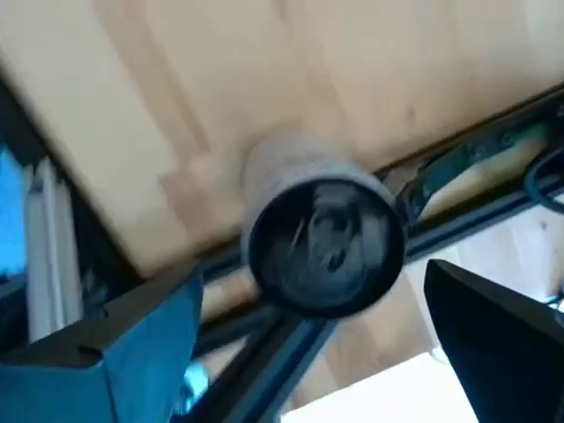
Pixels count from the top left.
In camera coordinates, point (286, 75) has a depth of 0.276 m.
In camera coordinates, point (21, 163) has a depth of 0.282 m.
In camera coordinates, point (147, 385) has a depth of 0.068 m.
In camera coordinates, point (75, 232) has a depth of 0.291 m.
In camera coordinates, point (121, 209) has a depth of 0.305 m.
